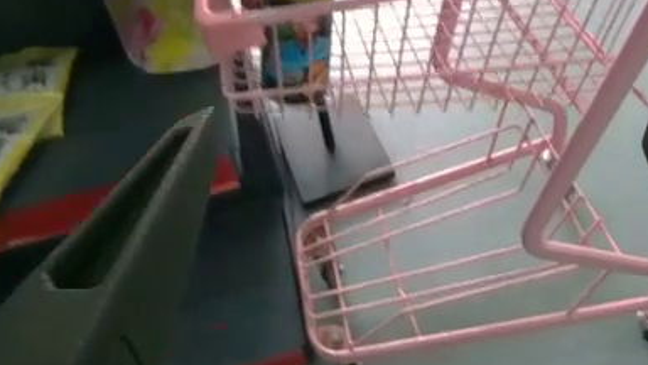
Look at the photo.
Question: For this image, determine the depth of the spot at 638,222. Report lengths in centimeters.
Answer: about 109 cm

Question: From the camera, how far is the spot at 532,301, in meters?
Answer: about 1.01 m

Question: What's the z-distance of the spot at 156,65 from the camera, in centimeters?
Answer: about 75 cm

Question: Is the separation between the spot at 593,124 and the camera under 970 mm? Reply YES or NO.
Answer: YES

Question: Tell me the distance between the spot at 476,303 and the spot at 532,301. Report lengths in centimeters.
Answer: about 10 cm

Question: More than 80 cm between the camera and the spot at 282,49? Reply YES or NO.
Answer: NO

